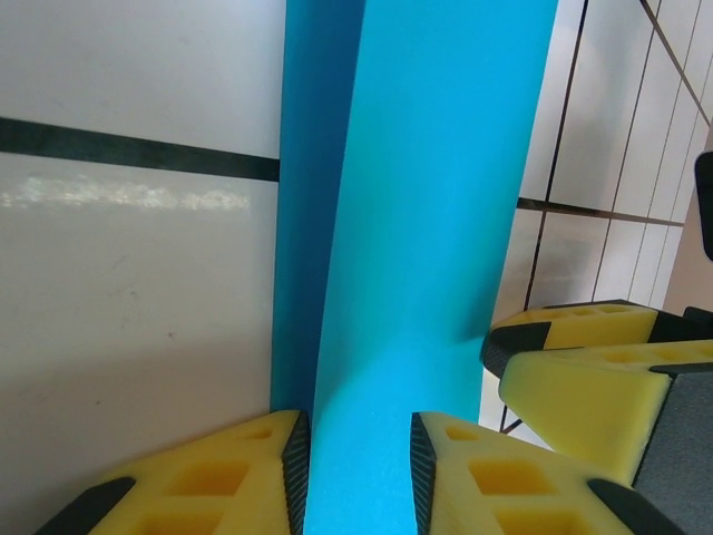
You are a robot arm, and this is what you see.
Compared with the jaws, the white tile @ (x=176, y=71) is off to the left.
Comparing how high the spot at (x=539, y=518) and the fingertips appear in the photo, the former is lower.
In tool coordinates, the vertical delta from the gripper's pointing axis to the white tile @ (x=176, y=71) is 0.070 m up.
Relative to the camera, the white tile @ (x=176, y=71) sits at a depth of 0.063 m.
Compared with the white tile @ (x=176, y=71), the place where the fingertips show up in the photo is lower.
